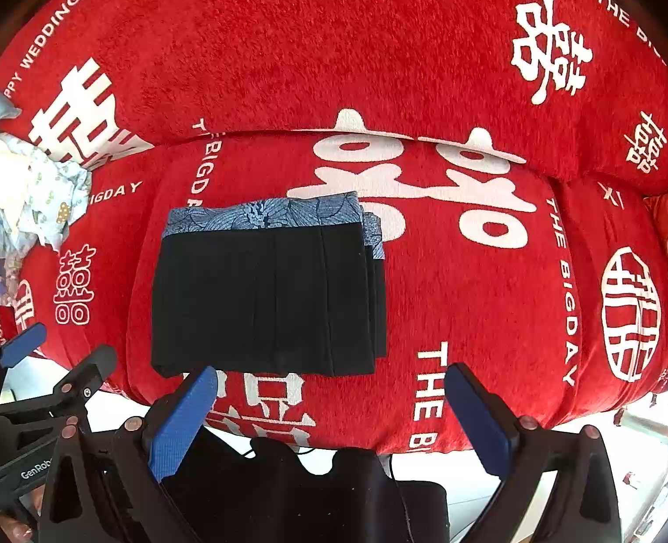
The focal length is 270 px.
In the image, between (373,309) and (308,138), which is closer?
(373,309)

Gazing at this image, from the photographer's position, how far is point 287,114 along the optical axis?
35.3 centimetres

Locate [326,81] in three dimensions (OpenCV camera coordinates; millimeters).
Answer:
(-10, -261, 305)

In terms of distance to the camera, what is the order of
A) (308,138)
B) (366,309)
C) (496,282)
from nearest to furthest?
1. (366,309)
2. (496,282)
3. (308,138)

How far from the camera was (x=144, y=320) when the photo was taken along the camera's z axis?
14.61 inches

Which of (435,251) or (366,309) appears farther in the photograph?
(435,251)

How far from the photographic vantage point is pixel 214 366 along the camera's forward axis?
0.270 meters

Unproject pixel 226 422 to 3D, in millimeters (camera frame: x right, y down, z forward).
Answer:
(-164, 228, 341)

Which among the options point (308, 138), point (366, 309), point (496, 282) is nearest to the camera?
point (366, 309)

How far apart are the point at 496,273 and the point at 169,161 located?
0.611 metres

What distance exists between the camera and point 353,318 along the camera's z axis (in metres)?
0.264

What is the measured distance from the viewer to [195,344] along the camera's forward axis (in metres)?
0.271

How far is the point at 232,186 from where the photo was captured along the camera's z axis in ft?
1.285

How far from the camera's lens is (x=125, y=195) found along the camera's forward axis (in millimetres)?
431

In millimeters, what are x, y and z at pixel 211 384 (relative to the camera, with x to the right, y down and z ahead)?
(-58, 53, 110)

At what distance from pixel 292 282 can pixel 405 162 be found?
0.254 m

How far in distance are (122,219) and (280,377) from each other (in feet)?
1.472

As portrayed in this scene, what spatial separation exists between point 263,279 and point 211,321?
0.252 feet

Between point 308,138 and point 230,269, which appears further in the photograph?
point 308,138

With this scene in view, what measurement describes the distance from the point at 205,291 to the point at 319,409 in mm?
205

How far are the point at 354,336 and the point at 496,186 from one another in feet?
1.088

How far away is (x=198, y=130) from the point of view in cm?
39.2

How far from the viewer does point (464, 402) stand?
3.69 inches
